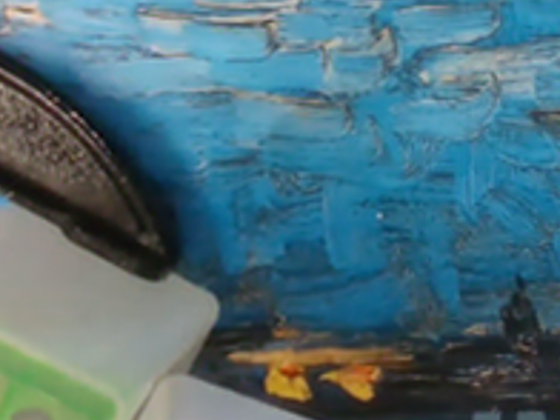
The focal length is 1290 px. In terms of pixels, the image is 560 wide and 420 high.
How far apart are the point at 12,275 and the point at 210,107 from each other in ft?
0.324

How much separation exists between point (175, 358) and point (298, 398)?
0.071m

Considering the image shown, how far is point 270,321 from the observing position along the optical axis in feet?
1.532

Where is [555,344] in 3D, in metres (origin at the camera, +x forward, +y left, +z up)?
(0.449, -0.095, -0.048)

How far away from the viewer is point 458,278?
0.452m

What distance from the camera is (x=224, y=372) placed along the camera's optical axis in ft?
1.551

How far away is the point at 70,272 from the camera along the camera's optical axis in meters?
0.420

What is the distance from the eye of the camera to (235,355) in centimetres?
47.1

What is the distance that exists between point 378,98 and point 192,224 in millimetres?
78

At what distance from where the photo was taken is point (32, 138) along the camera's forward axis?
458 mm

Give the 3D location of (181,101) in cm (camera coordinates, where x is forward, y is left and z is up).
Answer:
(46.1, 3.4, 3.8)

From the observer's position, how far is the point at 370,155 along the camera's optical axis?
452 mm

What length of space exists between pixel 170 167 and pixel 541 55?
0.135 m

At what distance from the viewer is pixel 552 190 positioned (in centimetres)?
44.2

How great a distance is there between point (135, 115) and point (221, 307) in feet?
0.239

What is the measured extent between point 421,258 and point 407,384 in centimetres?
4.5

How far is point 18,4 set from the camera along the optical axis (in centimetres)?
46.8

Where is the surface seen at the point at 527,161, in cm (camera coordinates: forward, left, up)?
(44.2, -8.4, 1.6)
